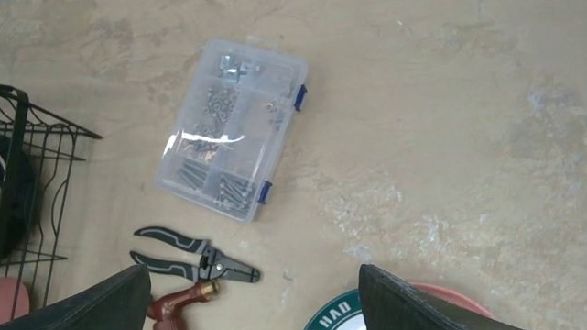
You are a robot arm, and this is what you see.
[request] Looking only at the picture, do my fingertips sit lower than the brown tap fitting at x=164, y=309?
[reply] no
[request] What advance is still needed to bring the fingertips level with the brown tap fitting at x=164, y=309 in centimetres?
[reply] 16.0
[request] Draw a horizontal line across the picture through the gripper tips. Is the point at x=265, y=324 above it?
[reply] no
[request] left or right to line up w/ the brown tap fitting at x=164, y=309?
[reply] left
